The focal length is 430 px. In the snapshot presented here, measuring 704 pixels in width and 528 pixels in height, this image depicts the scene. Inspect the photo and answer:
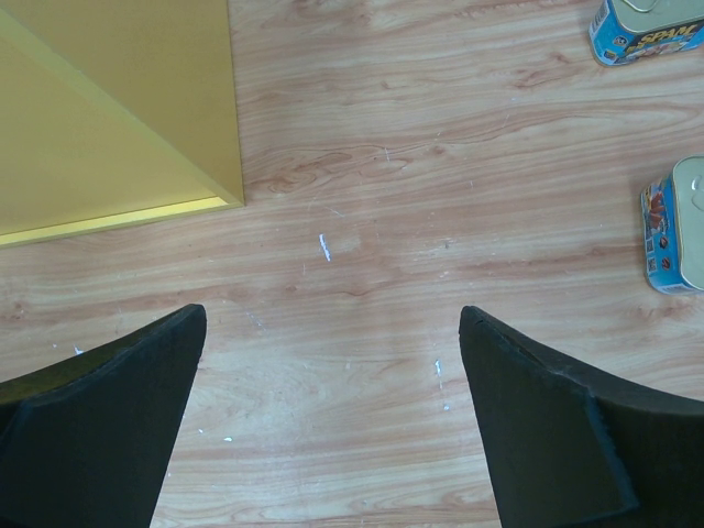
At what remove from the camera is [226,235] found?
1.316 ft

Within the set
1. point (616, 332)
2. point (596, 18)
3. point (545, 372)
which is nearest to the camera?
point (545, 372)

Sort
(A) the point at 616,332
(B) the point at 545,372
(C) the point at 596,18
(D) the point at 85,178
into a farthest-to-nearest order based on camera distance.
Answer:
(C) the point at 596,18, (A) the point at 616,332, (D) the point at 85,178, (B) the point at 545,372

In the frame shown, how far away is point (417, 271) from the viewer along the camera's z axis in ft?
1.23

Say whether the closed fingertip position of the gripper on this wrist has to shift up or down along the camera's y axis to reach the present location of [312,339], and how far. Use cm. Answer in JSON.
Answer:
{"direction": "down", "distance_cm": 4.9}

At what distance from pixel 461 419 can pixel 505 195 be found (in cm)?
19.5

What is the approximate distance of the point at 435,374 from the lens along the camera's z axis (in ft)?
1.17

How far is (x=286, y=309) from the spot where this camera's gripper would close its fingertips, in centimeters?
23.9

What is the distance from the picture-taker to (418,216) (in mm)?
381

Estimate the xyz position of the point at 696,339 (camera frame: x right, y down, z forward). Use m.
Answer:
(0.276, 0.062, 0.336)

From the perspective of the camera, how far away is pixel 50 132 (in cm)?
25.3

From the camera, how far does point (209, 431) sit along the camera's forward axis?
1.221ft

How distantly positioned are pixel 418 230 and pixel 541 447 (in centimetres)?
29.9

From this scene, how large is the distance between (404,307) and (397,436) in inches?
4.18

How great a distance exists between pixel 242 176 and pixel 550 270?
0.29 metres

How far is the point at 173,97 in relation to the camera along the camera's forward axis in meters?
0.28

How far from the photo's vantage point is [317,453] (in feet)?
1.17

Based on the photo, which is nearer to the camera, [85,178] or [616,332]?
[85,178]

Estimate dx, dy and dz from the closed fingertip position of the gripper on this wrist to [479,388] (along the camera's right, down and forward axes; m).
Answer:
(0.046, 0.019, -0.020)

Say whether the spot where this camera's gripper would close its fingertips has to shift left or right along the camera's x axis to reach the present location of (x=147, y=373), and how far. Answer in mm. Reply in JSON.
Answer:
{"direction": "left", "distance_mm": 45}

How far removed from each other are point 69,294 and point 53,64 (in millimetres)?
289

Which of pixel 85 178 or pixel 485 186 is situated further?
pixel 485 186

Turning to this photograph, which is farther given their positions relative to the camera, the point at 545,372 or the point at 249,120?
the point at 249,120

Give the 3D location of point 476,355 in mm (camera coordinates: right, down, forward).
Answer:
(39, 29, 130)

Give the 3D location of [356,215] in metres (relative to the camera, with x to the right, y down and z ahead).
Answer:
(0.007, -0.042, 0.389)

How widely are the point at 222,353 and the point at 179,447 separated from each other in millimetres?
89

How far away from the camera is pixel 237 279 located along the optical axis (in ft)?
1.29
